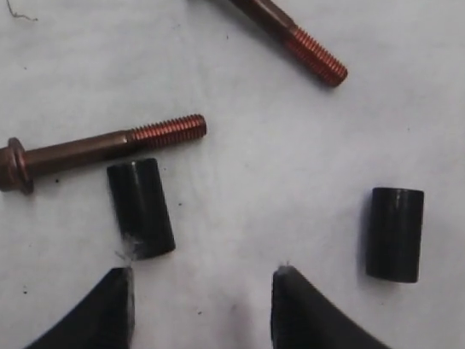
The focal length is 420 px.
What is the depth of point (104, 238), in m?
0.158
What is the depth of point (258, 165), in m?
0.166
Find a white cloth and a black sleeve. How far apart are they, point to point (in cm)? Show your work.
White cloth: pixel (208, 107), depth ≈ 16.4 cm
Black sleeve: pixel (141, 209), depth ≈ 14.5 cm
Gap in the image plane ≈ 4.6 cm
Depth gap = 16.4 − 14.5 = 1.9 cm
Distance = √(gap in the image plane² + depth gap²) = √(4.6² + 1.9²) = 5.0 cm
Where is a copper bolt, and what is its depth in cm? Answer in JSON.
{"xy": [90, 152], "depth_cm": 14.9}
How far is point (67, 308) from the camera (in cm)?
15.6
